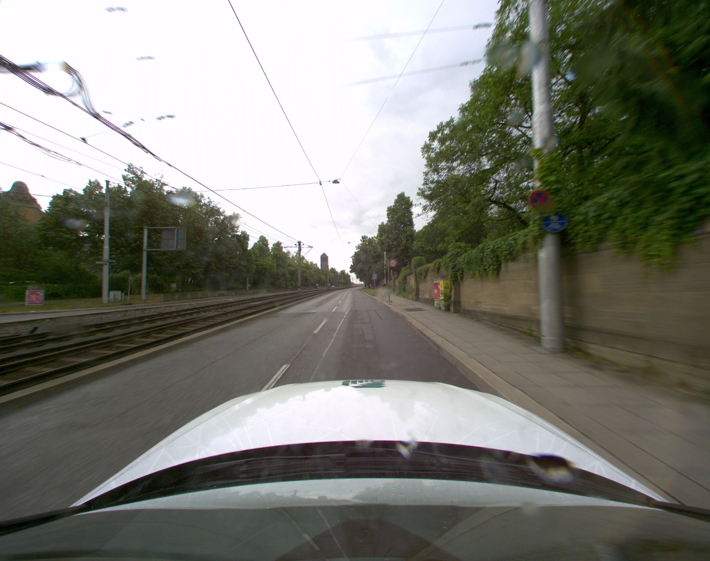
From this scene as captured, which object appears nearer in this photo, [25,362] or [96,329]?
[25,362]

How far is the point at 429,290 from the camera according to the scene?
17083 mm

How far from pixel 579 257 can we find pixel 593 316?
3.53ft

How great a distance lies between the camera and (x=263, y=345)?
256 inches

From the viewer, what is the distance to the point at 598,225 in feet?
14.3

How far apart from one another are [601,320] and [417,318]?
18.3 feet

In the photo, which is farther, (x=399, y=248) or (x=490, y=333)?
(x=399, y=248)

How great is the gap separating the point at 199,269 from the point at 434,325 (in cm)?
3486

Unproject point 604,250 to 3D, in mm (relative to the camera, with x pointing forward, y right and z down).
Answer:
(4427, 4067, -468)

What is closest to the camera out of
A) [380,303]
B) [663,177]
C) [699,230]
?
[699,230]

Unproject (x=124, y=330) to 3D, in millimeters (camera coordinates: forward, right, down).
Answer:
(8875, -7867, 1688)

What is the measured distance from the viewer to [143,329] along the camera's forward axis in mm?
9375

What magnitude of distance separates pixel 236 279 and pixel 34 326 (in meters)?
43.5

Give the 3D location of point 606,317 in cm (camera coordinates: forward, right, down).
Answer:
(441, 408, 62)

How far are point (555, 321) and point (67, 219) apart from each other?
33911mm

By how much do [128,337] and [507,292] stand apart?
11.3m

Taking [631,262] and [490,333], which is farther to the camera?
[490,333]

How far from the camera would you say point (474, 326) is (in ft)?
24.8

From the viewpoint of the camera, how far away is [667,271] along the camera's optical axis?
3505 millimetres

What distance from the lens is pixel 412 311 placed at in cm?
1216

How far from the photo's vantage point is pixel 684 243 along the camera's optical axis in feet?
10.8

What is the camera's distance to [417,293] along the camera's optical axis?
2033cm

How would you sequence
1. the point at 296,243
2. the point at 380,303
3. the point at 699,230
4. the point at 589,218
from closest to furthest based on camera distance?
1. the point at 699,230
2. the point at 589,218
3. the point at 380,303
4. the point at 296,243
